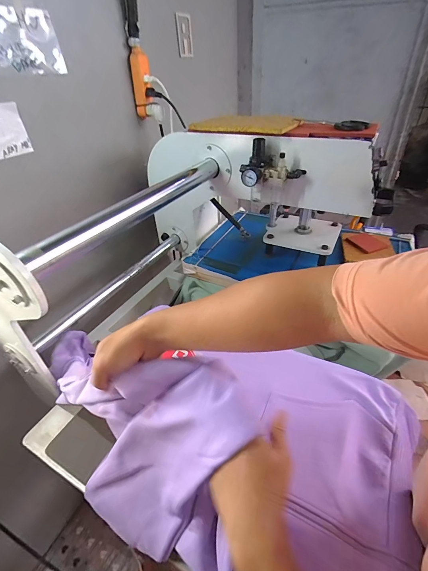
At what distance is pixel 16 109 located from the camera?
0.61 m

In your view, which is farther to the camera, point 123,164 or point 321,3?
point 321,3

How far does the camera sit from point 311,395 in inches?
21.09

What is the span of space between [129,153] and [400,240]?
0.92 m

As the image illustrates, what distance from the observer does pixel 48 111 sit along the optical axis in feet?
2.26

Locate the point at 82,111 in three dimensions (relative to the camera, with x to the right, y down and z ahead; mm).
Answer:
(-354, -471, 754)

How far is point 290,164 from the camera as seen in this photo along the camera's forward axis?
0.66 meters

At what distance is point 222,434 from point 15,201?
794 mm

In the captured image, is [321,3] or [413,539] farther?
[321,3]

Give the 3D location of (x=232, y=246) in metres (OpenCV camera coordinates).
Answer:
(0.062, -0.127, 0.905)

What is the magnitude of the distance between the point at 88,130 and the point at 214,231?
0.49 meters

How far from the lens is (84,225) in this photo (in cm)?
45.8

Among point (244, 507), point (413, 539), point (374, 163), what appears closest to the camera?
point (244, 507)

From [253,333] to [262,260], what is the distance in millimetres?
529

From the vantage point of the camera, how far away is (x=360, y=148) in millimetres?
585

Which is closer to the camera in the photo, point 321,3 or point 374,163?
point 374,163

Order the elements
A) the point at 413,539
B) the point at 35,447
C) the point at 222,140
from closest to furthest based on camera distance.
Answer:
the point at 413,539 → the point at 35,447 → the point at 222,140

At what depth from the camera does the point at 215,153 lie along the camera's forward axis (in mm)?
737

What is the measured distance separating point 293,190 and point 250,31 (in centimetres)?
118.6

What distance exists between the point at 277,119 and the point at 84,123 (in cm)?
52.7

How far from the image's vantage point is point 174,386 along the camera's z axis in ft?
1.24

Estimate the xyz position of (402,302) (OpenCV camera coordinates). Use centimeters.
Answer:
(15.3, 1.3, 22.7)

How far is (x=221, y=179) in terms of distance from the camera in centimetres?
77.9
